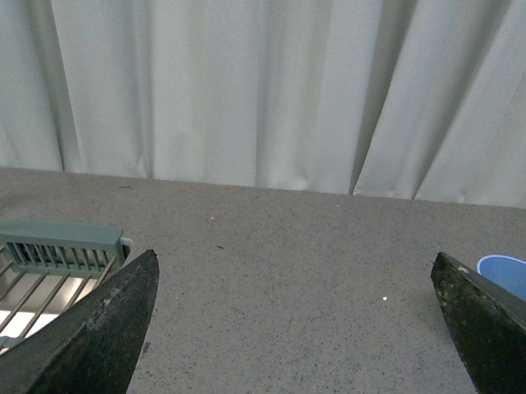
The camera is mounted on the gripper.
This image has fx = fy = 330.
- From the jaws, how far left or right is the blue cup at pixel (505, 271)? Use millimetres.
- Right 281 mm.
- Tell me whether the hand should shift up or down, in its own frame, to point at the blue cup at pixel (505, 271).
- Down.
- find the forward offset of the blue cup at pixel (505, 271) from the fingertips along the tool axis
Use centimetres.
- 21.7 cm.
